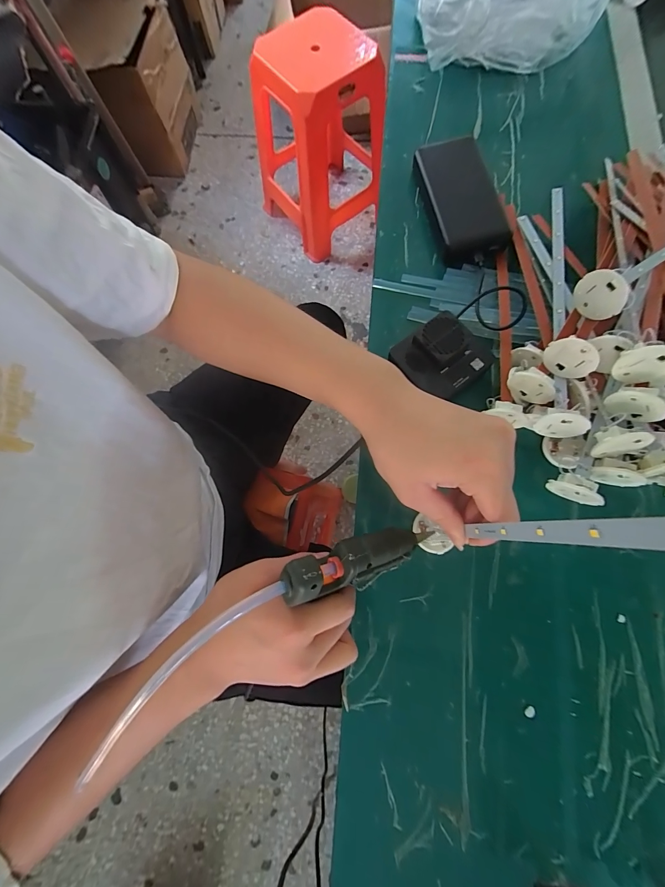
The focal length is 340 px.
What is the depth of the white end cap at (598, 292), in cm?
28.1
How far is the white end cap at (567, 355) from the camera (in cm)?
28.2
